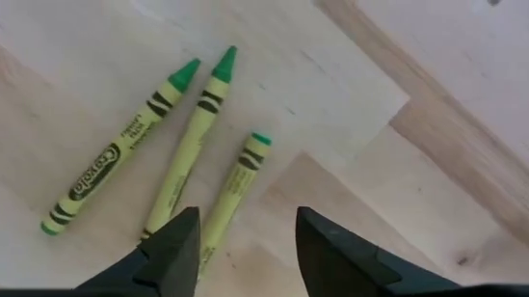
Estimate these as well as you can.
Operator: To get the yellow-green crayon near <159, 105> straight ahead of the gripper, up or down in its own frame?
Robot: You'd move up.
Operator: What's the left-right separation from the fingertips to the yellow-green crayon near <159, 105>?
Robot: Close to 3.5cm to the left.
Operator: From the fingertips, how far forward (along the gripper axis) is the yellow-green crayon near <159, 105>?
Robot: 2.2cm or so.
